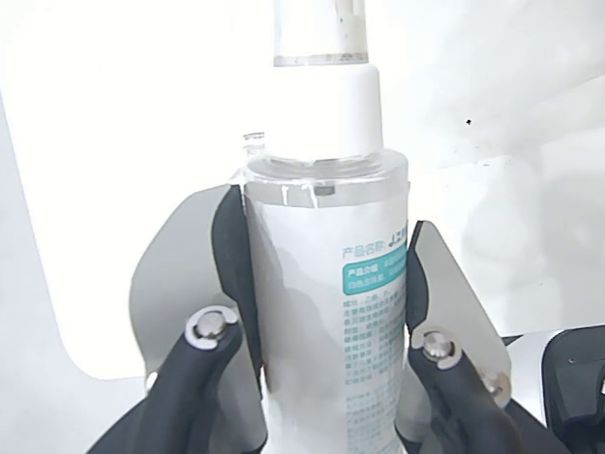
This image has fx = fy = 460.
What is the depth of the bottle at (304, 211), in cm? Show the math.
Physical size ≈ 3.6 cm
Opposite edges: (247, 211), (406, 211)
Apparent size = 406 - 247 = 159 px
Depth = focal length × physical size / apparent size = 460 × 3.6 / 159 = 10.4 cm
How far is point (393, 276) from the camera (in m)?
0.108
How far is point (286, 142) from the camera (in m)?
0.101
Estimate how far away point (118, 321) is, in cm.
43.9
